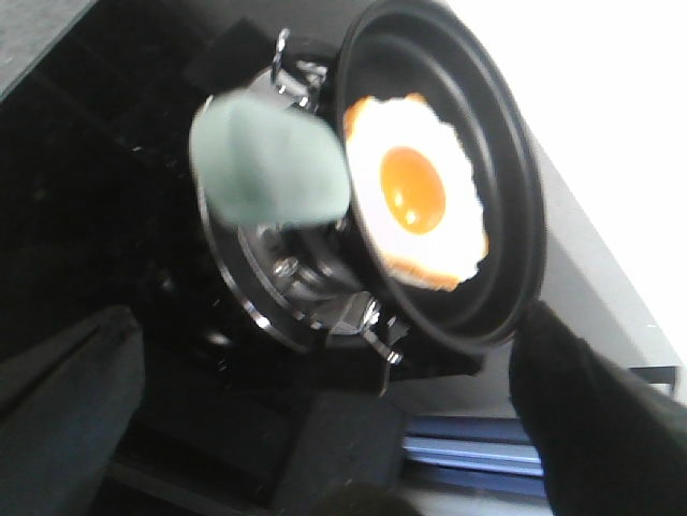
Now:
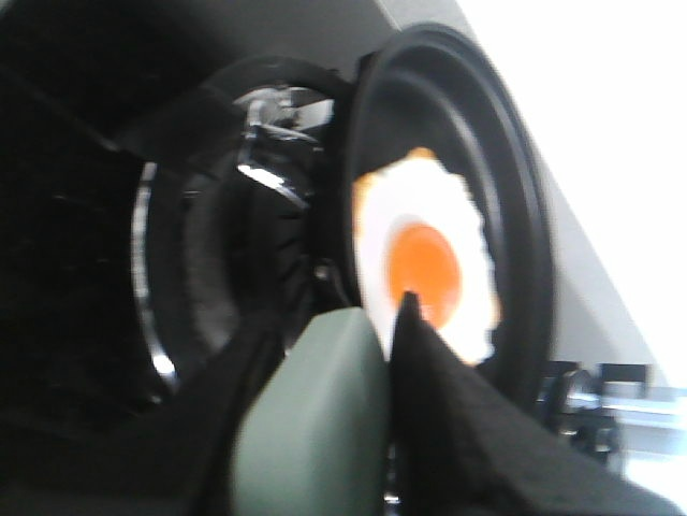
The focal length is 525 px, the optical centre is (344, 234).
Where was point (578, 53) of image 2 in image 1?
[571, 57]
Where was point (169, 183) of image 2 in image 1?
hidden
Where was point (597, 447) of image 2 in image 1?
hidden
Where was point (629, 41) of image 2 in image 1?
[615, 43]
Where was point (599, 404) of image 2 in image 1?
hidden
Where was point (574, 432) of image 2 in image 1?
hidden
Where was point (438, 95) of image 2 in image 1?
[428, 53]
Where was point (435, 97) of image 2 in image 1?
[425, 55]
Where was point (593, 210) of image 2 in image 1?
[607, 217]
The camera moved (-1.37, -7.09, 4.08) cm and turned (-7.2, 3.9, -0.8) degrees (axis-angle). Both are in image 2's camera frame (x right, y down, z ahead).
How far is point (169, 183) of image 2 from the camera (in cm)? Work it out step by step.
Match in image 1: hidden, so can't triangulate
Depth by eye: about 18.5 cm
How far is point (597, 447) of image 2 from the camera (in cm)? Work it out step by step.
Match in image 1: hidden, so can't triangulate
Depth by eye: about 49.2 cm
